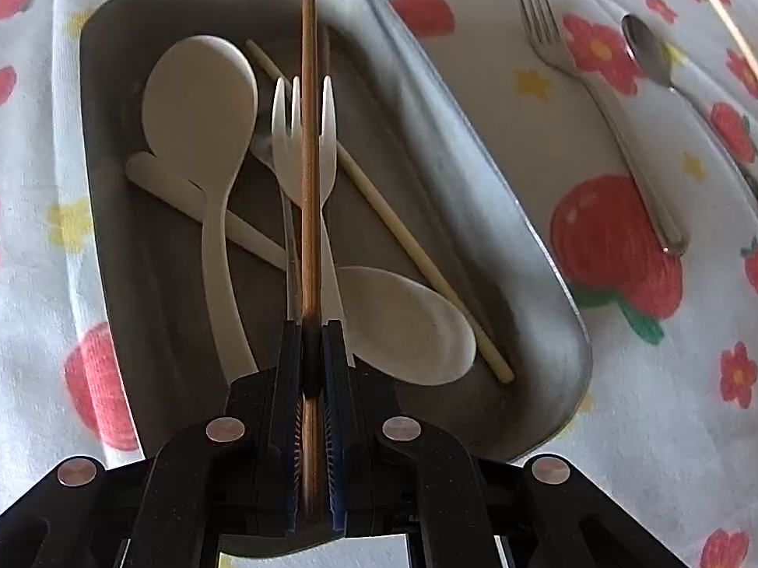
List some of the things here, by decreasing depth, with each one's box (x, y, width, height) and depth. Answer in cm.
1. white plastic spoon: [142, 36, 116, 346], 18.6 cm
2. white plastic fork: [271, 76, 83, 288], 17.3 cm
3. white plastic spoon: [126, 153, 350, 232], 15.0 cm

